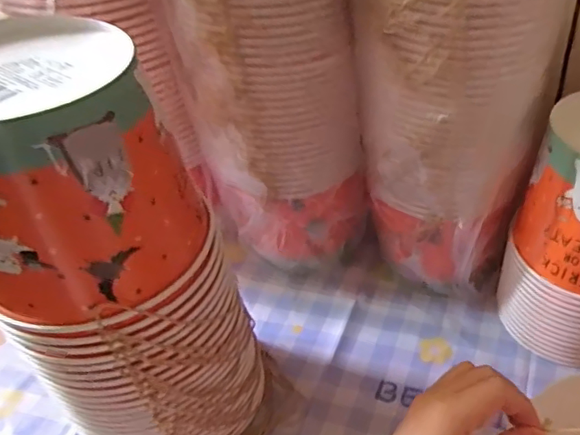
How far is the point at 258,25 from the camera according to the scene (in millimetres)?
474

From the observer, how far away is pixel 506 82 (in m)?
0.426

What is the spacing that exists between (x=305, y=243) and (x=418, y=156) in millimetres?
183

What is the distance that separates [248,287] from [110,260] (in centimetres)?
32.6

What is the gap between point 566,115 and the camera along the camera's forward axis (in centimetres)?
45.8

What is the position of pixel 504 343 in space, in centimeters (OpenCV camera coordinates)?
(23.6, 13.9, 55.7)

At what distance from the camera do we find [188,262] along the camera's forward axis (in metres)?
0.405

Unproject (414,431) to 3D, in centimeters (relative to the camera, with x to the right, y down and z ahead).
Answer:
(7.3, 12.5, 30.1)

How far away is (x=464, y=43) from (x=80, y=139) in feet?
0.883

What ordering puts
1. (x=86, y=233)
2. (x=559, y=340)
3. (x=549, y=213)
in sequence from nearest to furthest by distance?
(x=86, y=233)
(x=549, y=213)
(x=559, y=340)

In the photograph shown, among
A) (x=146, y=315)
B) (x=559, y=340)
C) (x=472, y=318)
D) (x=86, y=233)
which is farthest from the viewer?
(x=472, y=318)

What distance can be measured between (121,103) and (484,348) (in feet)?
1.369

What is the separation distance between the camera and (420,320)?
1.955 ft

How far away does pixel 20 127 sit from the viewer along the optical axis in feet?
1.032

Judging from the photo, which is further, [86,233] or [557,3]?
[557,3]

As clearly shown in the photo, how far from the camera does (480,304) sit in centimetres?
59.7

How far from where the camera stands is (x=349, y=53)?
1.651 feet

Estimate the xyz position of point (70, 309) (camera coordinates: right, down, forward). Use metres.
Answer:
(-0.128, 0.059, 0.373)

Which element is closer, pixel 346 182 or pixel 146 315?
pixel 146 315

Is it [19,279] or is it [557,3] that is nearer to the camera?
[19,279]

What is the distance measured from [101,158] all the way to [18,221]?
5.5 centimetres

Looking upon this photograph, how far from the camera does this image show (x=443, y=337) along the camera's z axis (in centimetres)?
57.2
